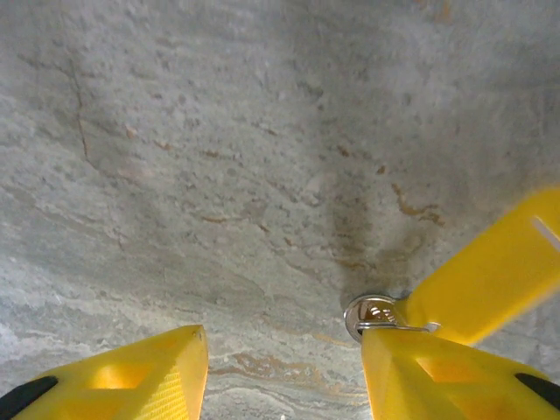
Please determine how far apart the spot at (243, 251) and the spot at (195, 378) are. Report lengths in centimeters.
about 3.4 cm
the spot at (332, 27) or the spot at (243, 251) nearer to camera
the spot at (332, 27)
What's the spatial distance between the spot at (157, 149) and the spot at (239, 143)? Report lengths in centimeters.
about 1.9 cm
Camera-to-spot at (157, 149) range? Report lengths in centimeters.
about 7.6 cm
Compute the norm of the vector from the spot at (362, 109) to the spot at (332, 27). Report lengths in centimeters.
about 1.6 cm
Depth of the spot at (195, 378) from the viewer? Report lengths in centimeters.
about 8.5 cm
